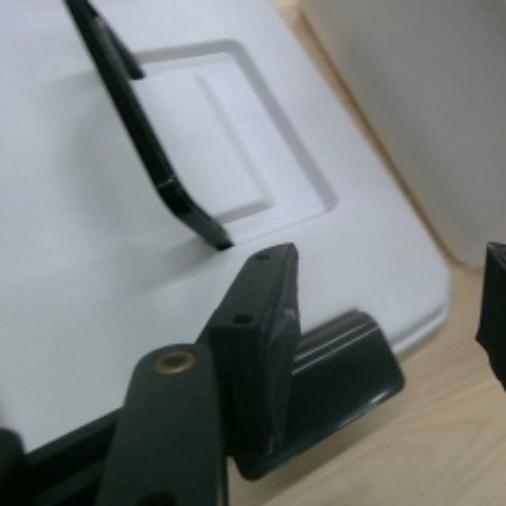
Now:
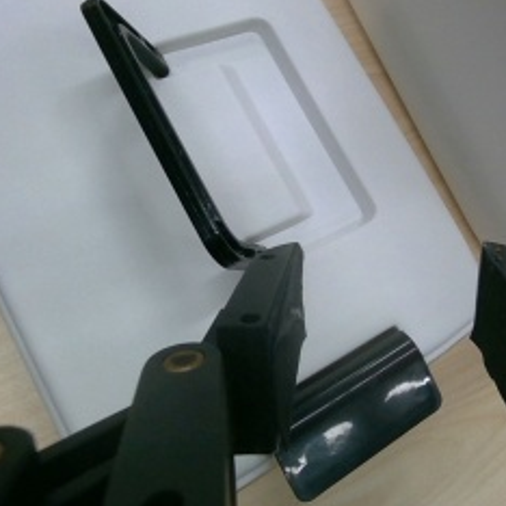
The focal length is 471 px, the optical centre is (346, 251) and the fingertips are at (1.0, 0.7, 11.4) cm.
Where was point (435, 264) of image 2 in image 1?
[400, 255]
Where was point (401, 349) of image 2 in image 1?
[360, 325]
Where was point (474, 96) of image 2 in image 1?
[430, 97]
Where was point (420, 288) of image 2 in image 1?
[384, 276]
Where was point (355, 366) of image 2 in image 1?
[311, 341]
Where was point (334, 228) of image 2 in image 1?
[297, 217]
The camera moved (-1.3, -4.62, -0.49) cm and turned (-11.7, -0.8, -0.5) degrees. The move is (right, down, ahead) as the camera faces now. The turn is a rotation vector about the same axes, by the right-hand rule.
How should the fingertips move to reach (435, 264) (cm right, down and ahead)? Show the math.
Match in image 1: (400, 255)
Lens distortion: small
With the camera's turn undone = (400, 255) rotated by (11.7, 0.8, 0.5) degrees = (408, 158)
Shift in y = 158 - 264 = -106 px
Pixels from centre = 158 - 251 = -93 px
Depth = (focal length × move down - pixels from centre × move ahead) / shift = (471 × (-4.62) - (-93) × (-0.49)) / (-106) = (-2176.02 - 45.57) / (-106) = -2221.59 / (-106) = 21.0 cm
Right of the camera = (x - centre x) × depth / focal length = (435 - 346) × 21.0 / 471 = 4.0 cm
Down from the camera = (y - centre y) × depth / focal length = (264 - 251) × 21.0 / 471 = 0.6 cm
From the fingertips = (right, down, depth) - fingertips = (4.0, 0.6, 21.0) - (1.0, 0.7, 11.4) = (3.0, -0.1, 9.6) cm
Between the fingers? no
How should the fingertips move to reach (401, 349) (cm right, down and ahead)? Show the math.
Match in image 1: (360, 325)
Lens distortion: small
With the camera's turn undone = (360, 325) rotated by (11.7, 0.8, 0.5) degrees = (366, 228)
Shift in y = 228 - 349 = -121 px
Pixels from centre = 228 - 251 = -23 px
Depth = (focal length × move down - pixels from centre × move ahead) / shift = (471 × (-4.62) - (-23) × (-0.49)) / (-121) = (-2176.02 - 11.27) / (-121) = -2187.29 / (-121) = 18.1 cm
Right of the camera = (x - centre x) × depth / focal length = (401 - 346) × 18.1 / 471 = 2.1 cm
Down from the camera = (y - centre y) × depth / focal length = (349 - 251) × 18.1 / 471 = 3.8 cm
From the fingertips = (right, down, depth) - fingertips = (2.1, 3.8, 18.1) - (1.0, 0.7, 11.4) = (1.1, 3.1, 6.7) cm
Between the fingers? no
